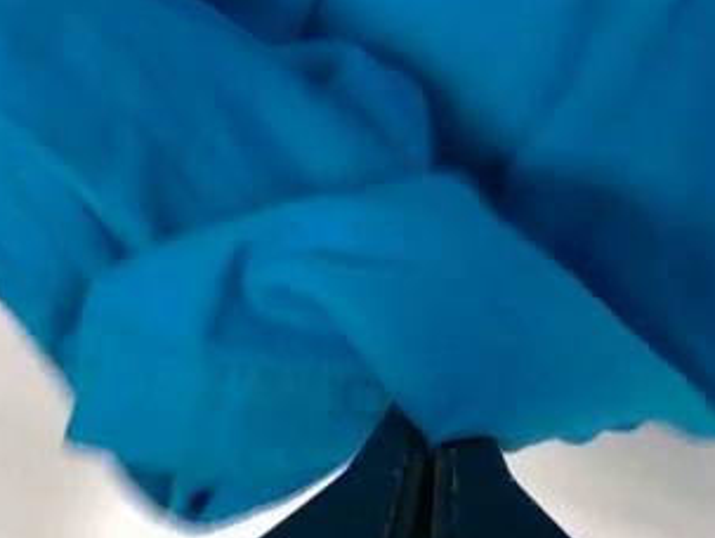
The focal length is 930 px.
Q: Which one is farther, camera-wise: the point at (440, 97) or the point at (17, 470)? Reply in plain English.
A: Between the point at (17, 470) and the point at (440, 97), the one that lies farther from the camera is the point at (17, 470).
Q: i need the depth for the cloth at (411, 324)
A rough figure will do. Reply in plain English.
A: Looking through the camera, the cloth at (411, 324) is about 13 centimetres away.
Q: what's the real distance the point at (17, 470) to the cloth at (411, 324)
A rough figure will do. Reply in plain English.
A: The estimated distance from the cloth at (411, 324) to the point at (17, 470) is 31 centimetres.
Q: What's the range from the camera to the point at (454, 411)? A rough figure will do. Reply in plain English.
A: The range from the camera to the point at (454, 411) is 12 centimetres.
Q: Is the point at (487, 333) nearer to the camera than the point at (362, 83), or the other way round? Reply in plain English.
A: Of the point at (362, 83) and the point at (487, 333), the camera is closer to the point at (487, 333).
